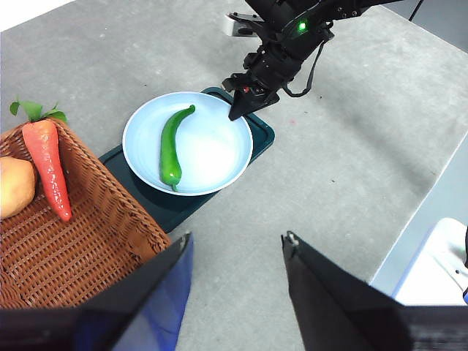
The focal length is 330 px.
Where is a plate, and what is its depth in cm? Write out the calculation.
Location: (215, 145)
Edge pixels: (122, 143), (252, 143)
Apparent size = 252 - 122 = 130 px
True size ~ 20.4 cm
Distance from the camera = focal length * true size / apparent size = 330 * 20.4 / 130 = 51.8 cm
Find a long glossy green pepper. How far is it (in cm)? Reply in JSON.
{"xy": [170, 166], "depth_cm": 49.5}
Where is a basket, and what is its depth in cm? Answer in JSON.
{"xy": [57, 262], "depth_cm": 41.9}
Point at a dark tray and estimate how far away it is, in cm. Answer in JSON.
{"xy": [170, 210], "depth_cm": 48.3}
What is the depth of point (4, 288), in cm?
38.4
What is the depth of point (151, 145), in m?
0.54
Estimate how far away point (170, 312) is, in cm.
10.1
